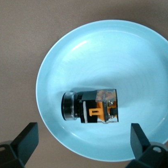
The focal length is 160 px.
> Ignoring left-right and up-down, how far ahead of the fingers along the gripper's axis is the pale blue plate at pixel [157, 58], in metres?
approx. 0.029 metres
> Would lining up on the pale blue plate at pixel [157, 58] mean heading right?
yep
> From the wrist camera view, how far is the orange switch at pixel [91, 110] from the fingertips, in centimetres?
approx. 2.4 centimetres
